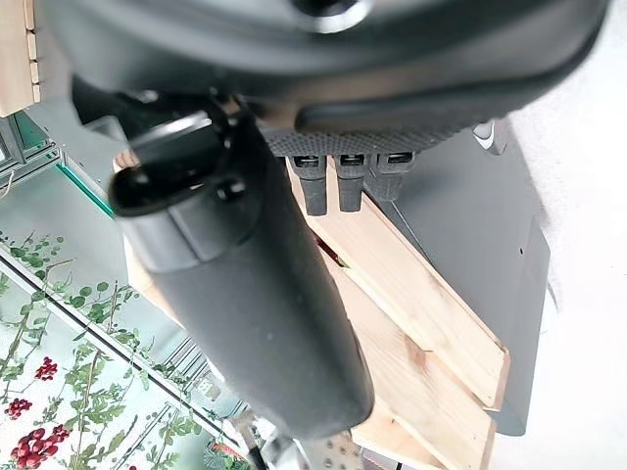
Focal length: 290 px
closer to viewer the spot at (333, 429) vs the spot at (409, 196) ... The spot at (333, 429).
closer to viewer the spot at (565, 125) vs the spot at (363, 44) ... The spot at (363, 44).
closer to viewer the spot at (380, 288) vs the spot at (419, 211) ... The spot at (380, 288).
Distance (the spot at (374, 294), the spot at (419, 211)) ... 0.128 metres.
the spot at (374, 294) camera depth ... 0.284 metres.
measured distance the spot at (333, 429) to the spot at (363, 44) ... 0.102 metres.
